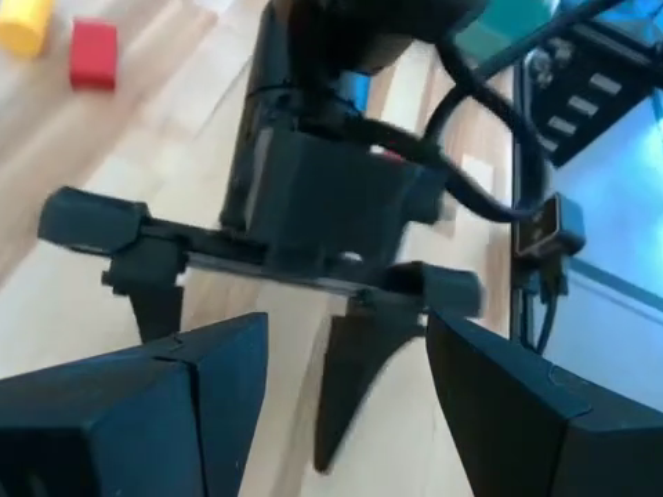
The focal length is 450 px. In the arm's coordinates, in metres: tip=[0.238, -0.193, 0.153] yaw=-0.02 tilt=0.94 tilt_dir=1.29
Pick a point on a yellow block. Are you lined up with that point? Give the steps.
Yellow block: pixel (14, 36)
Spot straight below the gripper: (222, 437)
Gap right in the picture ≈ -0.177 m
Gap up in the picture ≈ 0.259 m
Picture right, in the arm's axes = (cos(yaw), sin(yaw)) = (cos(-0.02), sin(-0.02)) = (1.000, -0.020)
Picture up, in the arm's axes = (-sin(yaw), cos(yaw)) = (0.020, 1.000)
Move = gap right × picture right + gap up × picture up = -0.177 × (1.000, -0.020) + 0.259 × (0.020, 1.000) = (-0.172, 0.263) m
Target = tip + move = (0.238, -0.193) + (-0.172, 0.263) = (0.066, 0.070) m
Length of the move = √((-0.172)² + 0.263²) = 0.314 m
Lined up (within 0.02 m)? 0.314 ≥ 0.02, so no
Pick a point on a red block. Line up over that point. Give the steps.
Red block: pixel (94, 40)
Spot straight below the gripper: (222, 437)
Gap right in the picture ≈ -0.128 m
Gap up in the picture ≈ 0.276 m
Picture right, in the arm's axes = (cos(yaw), sin(yaw)) = (cos(-0.02), sin(-0.02)) = (1.000, -0.020)
Picture up, in the arm's axes = (-sin(yaw), cos(yaw)) = (0.020, 1.000)
Move = gap right × picture right + gap up × picture up = -0.128 × (1.000, -0.020) + 0.276 × (0.020, 1.000) = (-0.122, 0.279) m
Target = tip + move = (0.238, -0.193) + (-0.122, 0.279) = (0.116, 0.086) m
Length of the move = √((-0.122)² + 0.279²) = 0.305 m
Already lined up (within 0.02 m)? 0.305 ≥ 0.02, so no
